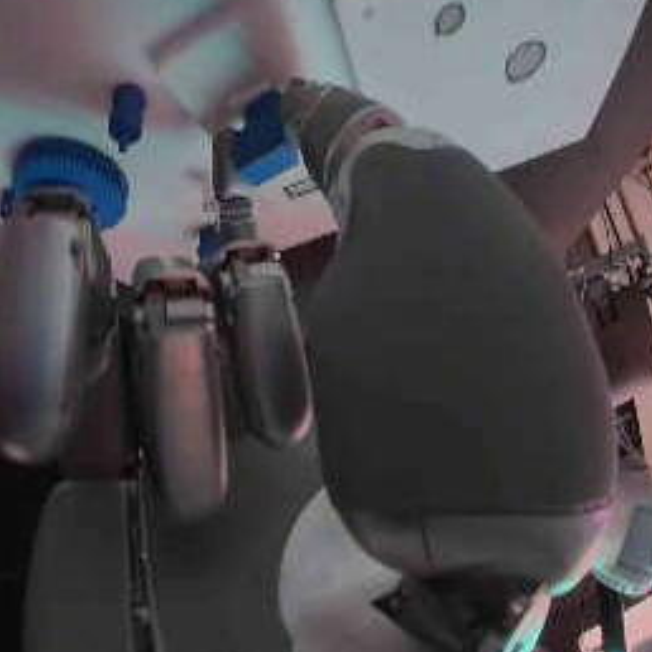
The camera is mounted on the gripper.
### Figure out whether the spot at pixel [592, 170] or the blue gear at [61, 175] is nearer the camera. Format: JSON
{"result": "blue gear at [61, 175]"}

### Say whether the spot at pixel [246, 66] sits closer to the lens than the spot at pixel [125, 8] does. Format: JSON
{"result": false}

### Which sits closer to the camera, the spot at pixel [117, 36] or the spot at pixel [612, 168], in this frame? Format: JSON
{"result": "spot at pixel [117, 36]"}

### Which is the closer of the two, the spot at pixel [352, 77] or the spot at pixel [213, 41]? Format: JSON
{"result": "spot at pixel [213, 41]"}

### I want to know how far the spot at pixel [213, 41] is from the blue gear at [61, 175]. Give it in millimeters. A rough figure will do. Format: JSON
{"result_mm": 91}

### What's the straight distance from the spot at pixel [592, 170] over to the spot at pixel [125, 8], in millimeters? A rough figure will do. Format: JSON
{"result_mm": 380}

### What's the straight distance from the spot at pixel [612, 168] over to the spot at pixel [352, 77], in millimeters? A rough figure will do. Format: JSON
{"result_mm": 328}

